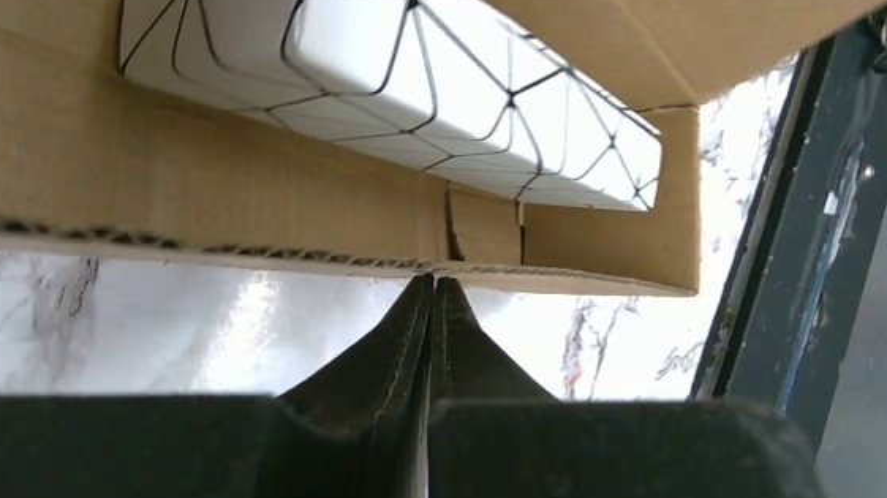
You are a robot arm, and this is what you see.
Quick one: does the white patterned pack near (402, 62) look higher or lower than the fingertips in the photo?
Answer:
higher
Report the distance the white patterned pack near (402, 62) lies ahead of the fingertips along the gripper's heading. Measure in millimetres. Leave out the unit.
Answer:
7
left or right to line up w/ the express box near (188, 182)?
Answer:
left
